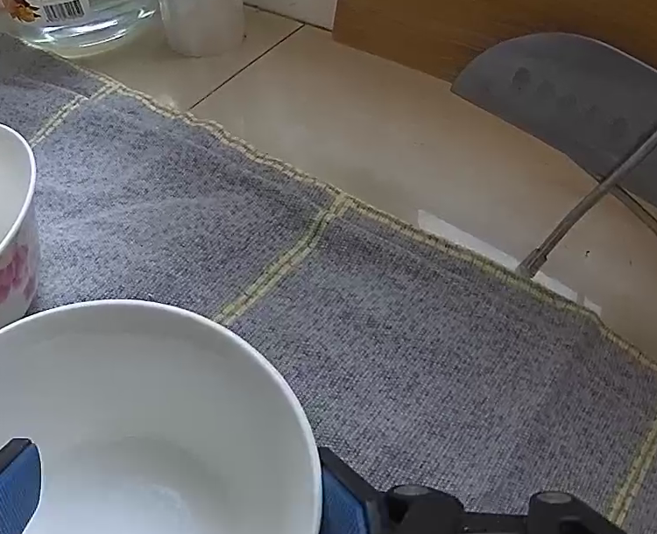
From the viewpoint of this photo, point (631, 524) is 19.0 cm away.
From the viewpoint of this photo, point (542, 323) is 23.8 cm away.
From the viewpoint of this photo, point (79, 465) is 15.5 cm away.
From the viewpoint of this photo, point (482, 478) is 19.7 cm away.
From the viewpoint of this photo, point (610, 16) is 20.2 cm away.
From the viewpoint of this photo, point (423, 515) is 9.0 cm away.
